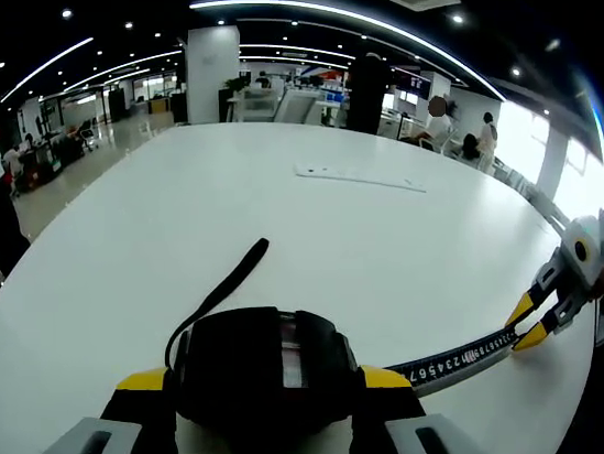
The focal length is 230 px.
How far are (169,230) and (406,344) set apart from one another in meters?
0.275

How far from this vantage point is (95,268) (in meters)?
0.177

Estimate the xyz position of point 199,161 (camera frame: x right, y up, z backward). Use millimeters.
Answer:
(-208, 142, -441)

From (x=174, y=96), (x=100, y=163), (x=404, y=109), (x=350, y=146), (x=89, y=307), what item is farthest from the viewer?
(x=174, y=96)

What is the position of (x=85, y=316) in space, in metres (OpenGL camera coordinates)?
(-0.193, -0.074, -0.129)

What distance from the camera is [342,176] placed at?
44.1 centimetres

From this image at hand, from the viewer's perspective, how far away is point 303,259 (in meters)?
0.234

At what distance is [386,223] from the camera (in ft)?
1.052

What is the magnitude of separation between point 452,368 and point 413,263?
0.136 m

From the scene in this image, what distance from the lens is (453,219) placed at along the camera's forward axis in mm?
381

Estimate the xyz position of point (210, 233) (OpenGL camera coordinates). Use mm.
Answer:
(-103, -5, -251)

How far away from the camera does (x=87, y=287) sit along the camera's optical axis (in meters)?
0.155

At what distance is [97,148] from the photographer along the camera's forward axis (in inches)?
125.62

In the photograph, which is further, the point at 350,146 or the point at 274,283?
the point at 350,146

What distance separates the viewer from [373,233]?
0.293 metres

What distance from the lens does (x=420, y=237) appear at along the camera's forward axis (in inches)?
11.98

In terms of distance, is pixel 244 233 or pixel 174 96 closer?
pixel 244 233

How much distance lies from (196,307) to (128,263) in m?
0.102

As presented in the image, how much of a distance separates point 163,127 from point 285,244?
5088 millimetres

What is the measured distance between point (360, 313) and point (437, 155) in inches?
42.02

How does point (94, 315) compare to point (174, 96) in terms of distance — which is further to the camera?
point (174, 96)

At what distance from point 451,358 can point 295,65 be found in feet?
21.480

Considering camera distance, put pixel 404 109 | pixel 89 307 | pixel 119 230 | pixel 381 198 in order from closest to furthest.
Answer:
1. pixel 89 307
2. pixel 119 230
3. pixel 381 198
4. pixel 404 109
